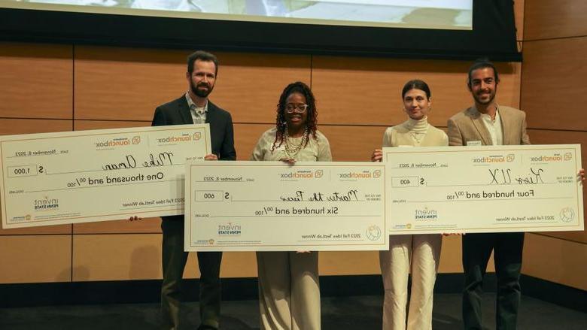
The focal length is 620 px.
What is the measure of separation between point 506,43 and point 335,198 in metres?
2.54

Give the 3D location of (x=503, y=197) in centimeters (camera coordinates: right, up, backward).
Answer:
(113, -17, -334)

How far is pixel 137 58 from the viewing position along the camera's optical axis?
444 centimetres

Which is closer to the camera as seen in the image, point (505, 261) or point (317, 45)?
point (505, 261)

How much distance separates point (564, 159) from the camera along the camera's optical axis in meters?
3.37

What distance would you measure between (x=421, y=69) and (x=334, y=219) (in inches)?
83.9

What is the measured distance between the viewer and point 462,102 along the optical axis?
16.2 feet

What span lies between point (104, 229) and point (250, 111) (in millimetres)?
1365

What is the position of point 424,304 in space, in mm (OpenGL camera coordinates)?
(694, -740, -3295)

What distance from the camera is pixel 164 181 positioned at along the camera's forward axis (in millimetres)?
3209

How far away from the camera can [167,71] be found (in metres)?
4.49

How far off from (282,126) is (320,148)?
23 cm

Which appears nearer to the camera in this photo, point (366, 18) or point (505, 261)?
point (505, 261)

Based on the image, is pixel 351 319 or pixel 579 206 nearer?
pixel 579 206

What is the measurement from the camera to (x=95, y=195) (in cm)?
318

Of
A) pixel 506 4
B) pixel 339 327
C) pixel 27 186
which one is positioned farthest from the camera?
pixel 506 4

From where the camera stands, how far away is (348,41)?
466 centimetres

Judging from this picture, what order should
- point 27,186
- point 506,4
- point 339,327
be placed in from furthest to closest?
point 506,4
point 339,327
point 27,186

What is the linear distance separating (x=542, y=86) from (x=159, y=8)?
2.97 metres

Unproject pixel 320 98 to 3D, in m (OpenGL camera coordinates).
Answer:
(0.20, 0.51, -4.74)

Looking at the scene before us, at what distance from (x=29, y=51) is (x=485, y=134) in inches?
121

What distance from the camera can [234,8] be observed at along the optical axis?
176 inches

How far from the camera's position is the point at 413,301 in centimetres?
333
